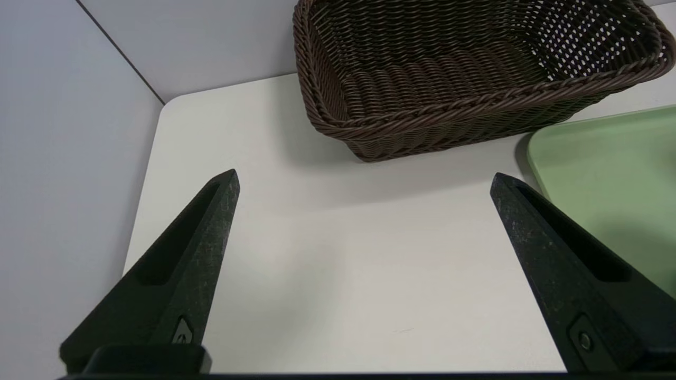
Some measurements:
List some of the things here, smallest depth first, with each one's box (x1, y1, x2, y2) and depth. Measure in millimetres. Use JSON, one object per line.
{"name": "green plastic tray", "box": [528, 106, 676, 298], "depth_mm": 317}
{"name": "brown wicker basket", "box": [294, 0, 676, 162], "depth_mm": 414}

